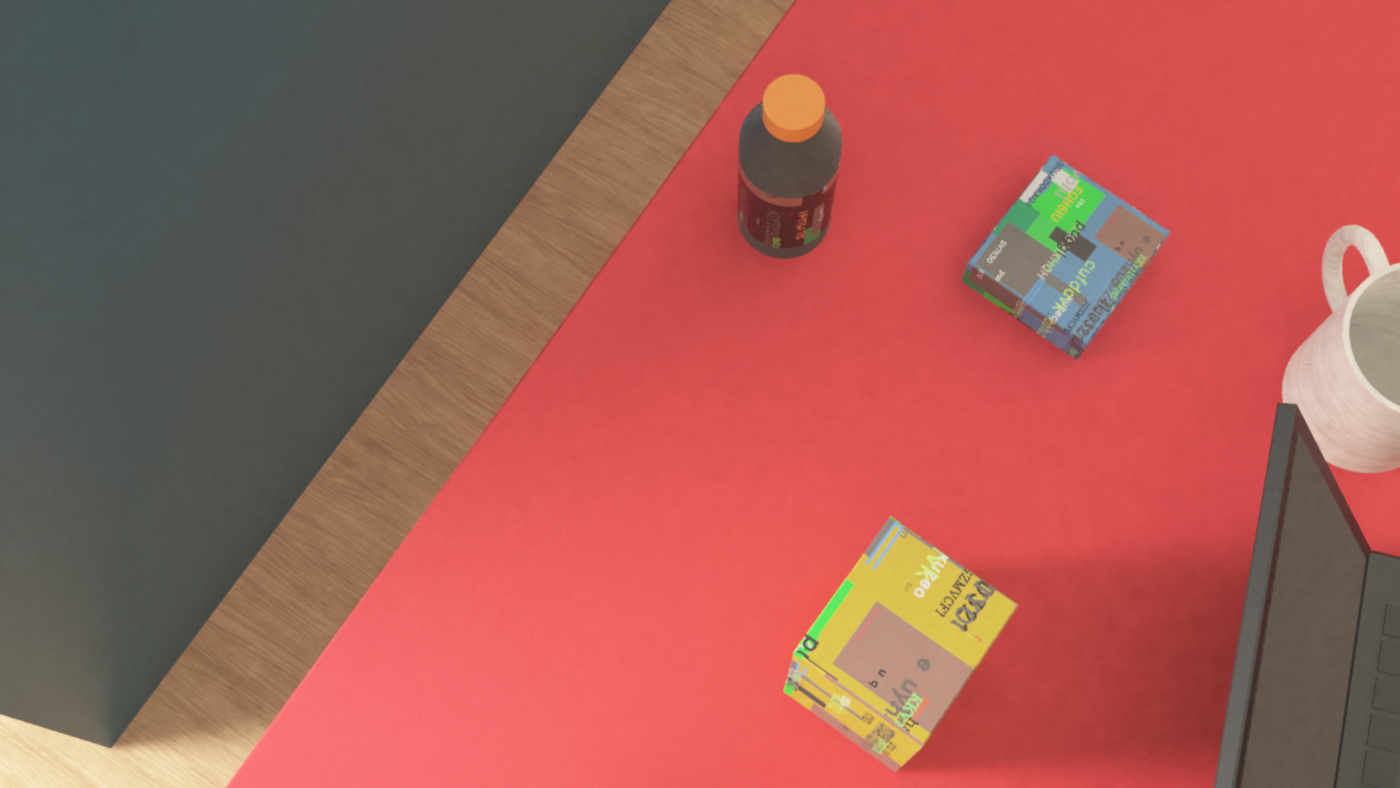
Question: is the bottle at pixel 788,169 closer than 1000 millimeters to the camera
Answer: yes

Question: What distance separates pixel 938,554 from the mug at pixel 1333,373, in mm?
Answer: about 236 millimeters

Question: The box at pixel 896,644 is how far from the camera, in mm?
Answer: about 726 millimeters

